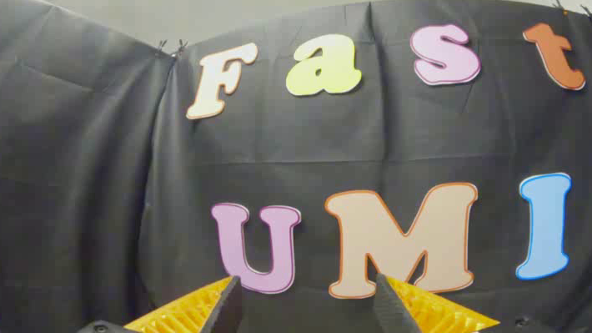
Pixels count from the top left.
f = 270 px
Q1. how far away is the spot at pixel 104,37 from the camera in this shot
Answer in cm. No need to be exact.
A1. 76

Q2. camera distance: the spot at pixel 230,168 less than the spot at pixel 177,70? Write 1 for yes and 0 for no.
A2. 1

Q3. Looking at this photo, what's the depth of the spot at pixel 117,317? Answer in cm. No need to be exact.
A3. 61

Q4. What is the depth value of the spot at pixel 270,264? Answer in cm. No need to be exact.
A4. 70

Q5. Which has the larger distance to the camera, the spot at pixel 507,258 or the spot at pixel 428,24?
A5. spot at pixel 428,24

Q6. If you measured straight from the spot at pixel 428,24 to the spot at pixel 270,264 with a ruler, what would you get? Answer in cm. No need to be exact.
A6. 93

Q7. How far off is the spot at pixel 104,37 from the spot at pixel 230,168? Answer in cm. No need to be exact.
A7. 82

